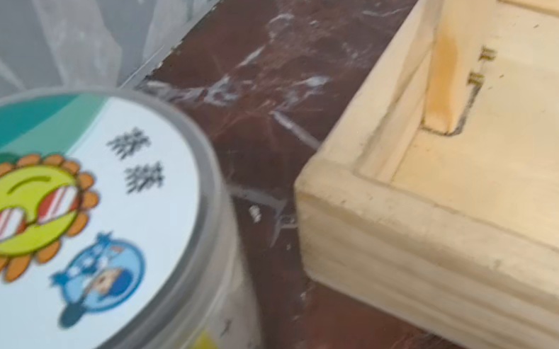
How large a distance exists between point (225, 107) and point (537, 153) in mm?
161

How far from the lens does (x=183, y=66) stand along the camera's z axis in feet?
0.95

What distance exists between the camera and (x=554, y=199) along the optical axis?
0.647ft

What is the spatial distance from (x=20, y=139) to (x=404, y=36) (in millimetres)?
142

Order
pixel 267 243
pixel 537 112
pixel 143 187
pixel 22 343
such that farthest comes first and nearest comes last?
pixel 537 112, pixel 267 243, pixel 143 187, pixel 22 343

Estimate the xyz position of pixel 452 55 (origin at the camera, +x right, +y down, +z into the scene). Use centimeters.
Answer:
(7.6, -4.8, 20.2)

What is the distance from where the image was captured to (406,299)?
0.17 metres

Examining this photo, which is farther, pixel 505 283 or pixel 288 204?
pixel 288 204

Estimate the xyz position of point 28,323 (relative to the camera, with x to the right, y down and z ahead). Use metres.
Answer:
(-0.045, 0.026, 0.096)

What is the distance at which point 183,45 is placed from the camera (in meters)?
0.30

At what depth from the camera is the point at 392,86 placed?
185mm

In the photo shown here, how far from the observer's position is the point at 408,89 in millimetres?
195

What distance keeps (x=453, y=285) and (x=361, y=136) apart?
2.29 inches

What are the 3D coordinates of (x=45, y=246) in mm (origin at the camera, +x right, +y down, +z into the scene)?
(-46, 14, 107)

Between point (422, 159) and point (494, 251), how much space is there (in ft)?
0.30

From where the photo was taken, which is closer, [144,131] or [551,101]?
[144,131]

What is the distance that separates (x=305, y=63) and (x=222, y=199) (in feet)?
0.60

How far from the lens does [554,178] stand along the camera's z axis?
205 millimetres

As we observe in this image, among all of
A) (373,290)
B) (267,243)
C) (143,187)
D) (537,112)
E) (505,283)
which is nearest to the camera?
(143,187)

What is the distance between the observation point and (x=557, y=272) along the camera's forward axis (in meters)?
0.13

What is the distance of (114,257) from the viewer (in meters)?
0.10

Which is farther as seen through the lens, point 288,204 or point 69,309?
point 288,204

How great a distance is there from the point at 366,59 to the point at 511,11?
104 millimetres
